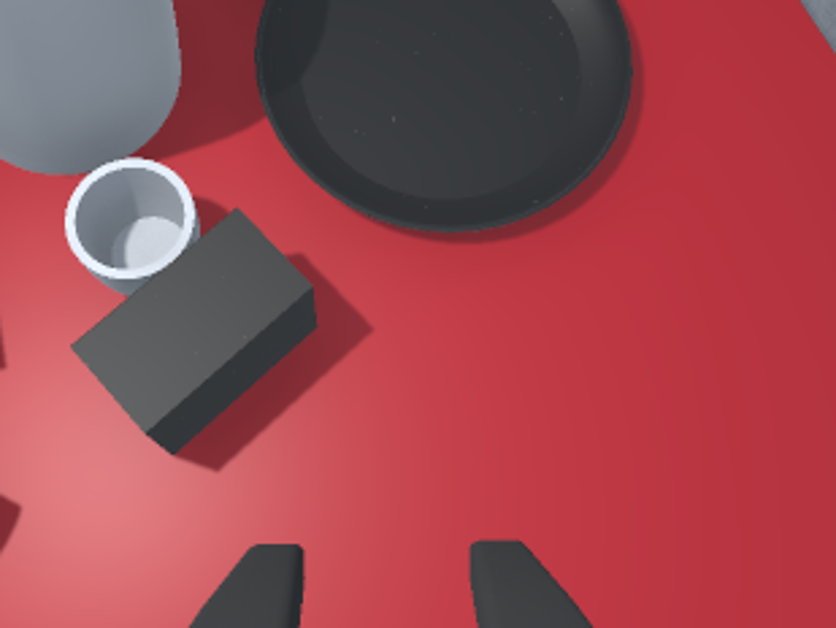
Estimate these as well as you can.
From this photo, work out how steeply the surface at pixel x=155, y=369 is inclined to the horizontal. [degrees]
0 deg
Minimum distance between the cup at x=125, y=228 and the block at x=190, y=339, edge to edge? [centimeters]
0.4 cm
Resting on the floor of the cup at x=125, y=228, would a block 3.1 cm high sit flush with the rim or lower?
yes
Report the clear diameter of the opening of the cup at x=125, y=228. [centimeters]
4.3 cm
